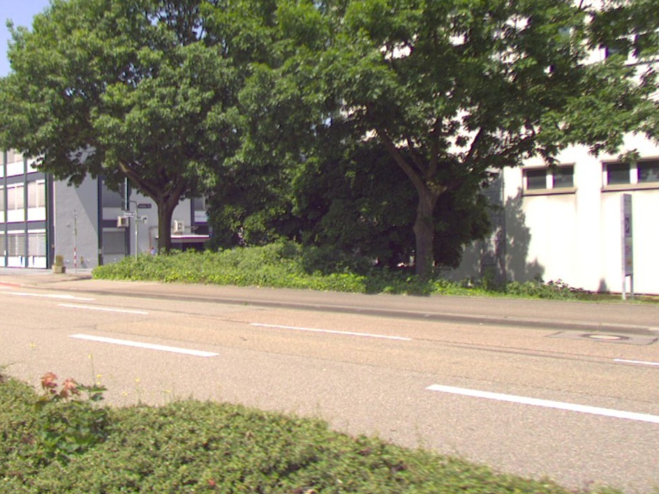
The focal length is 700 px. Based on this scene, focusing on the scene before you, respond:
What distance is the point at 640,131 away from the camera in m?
16.4

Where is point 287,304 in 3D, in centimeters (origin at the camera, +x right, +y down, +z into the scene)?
(-105, 135, 1694)

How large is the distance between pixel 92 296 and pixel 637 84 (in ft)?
51.1

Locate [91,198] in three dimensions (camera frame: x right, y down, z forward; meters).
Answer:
(-17.70, -3.49, 49.68)

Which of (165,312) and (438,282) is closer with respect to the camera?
(165,312)

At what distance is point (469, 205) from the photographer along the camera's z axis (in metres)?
22.7

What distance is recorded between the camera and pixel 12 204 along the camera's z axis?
50256mm

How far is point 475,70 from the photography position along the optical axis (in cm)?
1786

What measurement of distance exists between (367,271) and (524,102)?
698 cm

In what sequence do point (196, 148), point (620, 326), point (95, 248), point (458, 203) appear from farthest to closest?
point (95, 248) → point (196, 148) → point (458, 203) → point (620, 326)

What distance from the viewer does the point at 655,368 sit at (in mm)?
9156

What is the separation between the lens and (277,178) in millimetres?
27675

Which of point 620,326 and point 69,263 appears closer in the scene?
point 620,326

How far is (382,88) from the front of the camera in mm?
16116

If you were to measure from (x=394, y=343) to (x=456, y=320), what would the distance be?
414 centimetres

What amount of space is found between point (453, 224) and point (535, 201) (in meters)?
7.26

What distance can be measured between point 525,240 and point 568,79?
40.4 ft

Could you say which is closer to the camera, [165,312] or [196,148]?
[165,312]

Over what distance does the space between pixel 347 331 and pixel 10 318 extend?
673 cm

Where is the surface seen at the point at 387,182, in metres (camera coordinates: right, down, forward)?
(1.84, -2.11, 23.98)

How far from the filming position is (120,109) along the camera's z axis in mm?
30822

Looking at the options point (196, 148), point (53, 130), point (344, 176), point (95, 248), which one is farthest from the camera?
point (95, 248)

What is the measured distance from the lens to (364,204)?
2356 cm
